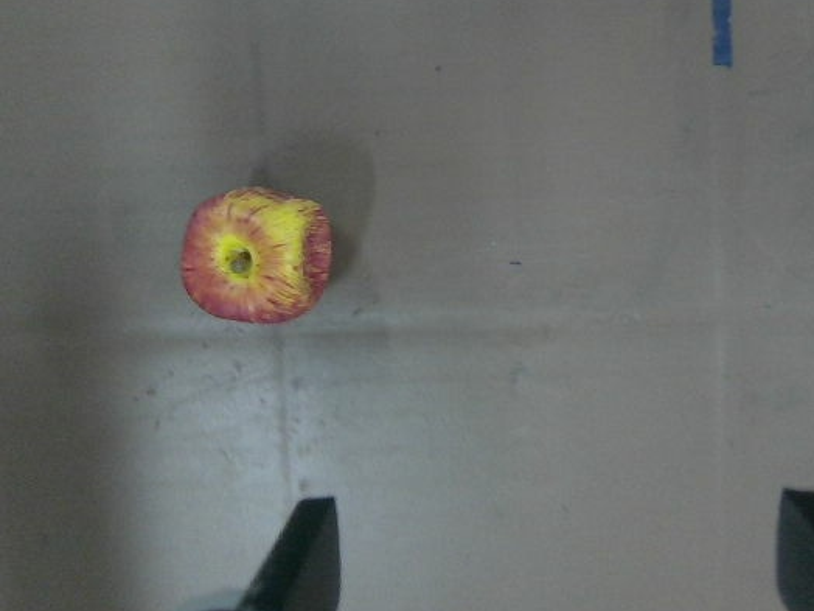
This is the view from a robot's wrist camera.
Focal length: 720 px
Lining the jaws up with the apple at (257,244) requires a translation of 4.9 in left and 1.7 in up.
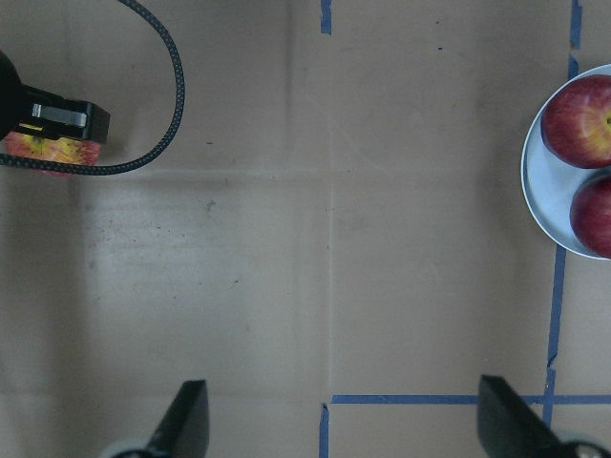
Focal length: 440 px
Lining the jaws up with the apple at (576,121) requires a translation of 8.0 in right and 4.9 in up.
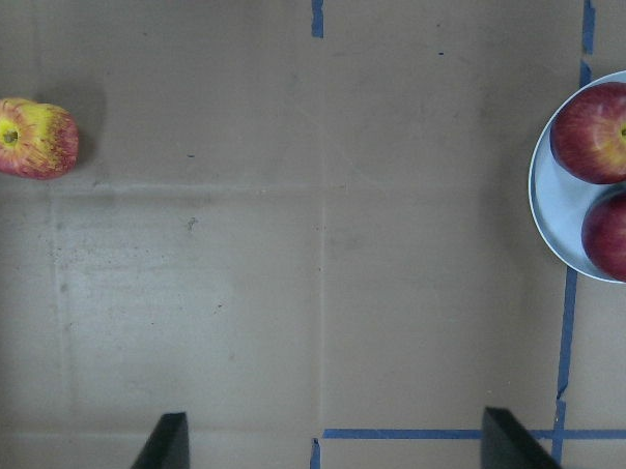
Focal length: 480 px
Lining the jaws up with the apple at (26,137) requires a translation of 8.8 in left and 4.8 in up.
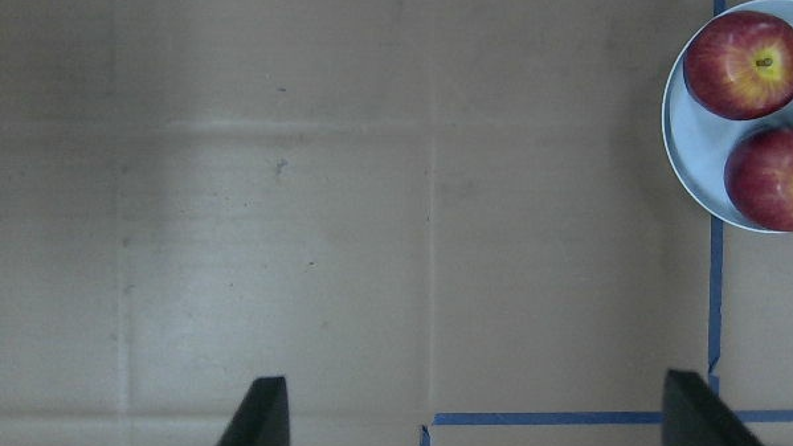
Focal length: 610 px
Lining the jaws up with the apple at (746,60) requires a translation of 8.0 in right and 4.1 in up.
